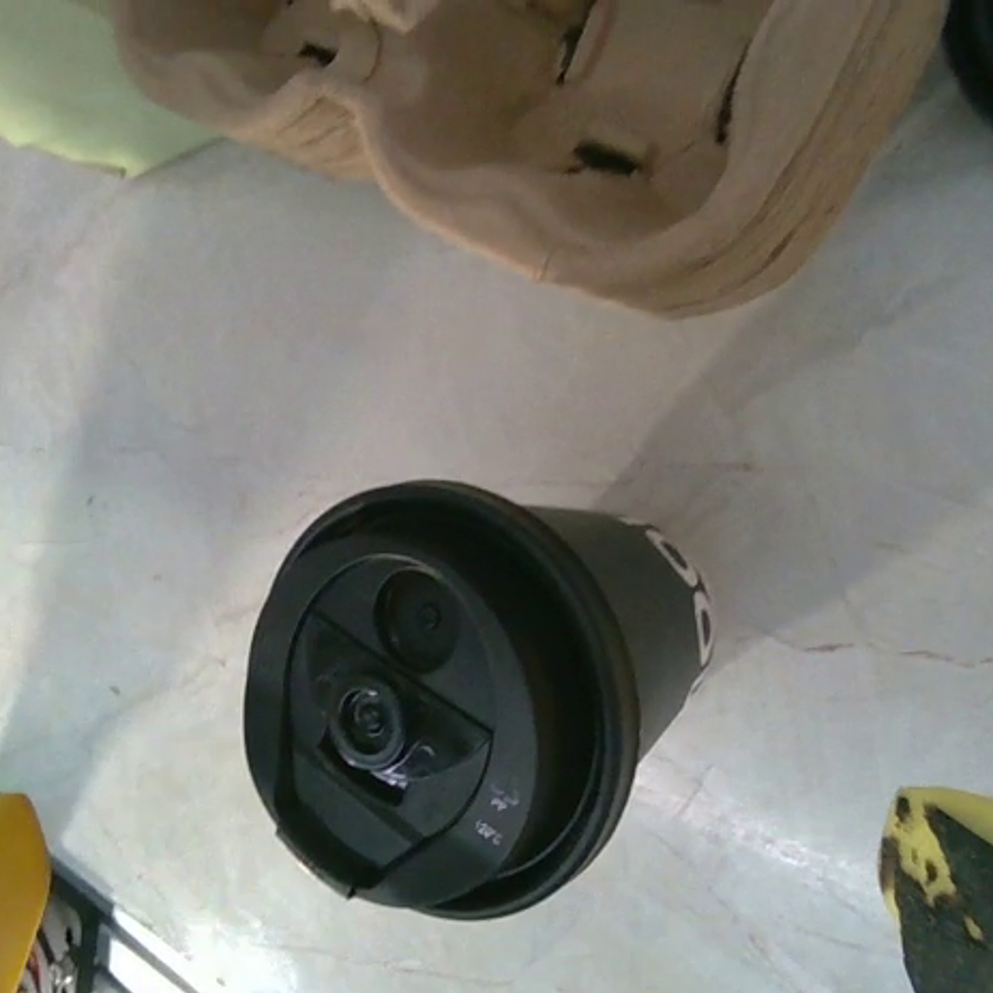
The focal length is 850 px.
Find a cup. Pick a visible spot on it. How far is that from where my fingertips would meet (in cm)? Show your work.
Where the fingertips would meet: pixel (460, 835), depth ≈ 9.3 cm
Cup: pixel (457, 698), depth ≈ 15.2 cm
Ahead = object depth - fingertip depth = 15.2 - 9.3 = 5.9 cm
Right of the fingertips ≈ 0.0 cm
Down from the fingertips ≈ -0.3 cm
Straight-line distance = √(ahead² + right² + down²) = √(5.9² + 0.0² + (-0.3)²) = 5.9 cm
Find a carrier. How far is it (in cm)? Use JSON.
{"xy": [588, 129], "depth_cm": 20.4}
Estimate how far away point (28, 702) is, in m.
0.456
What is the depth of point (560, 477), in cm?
27.0
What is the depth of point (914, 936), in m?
0.087
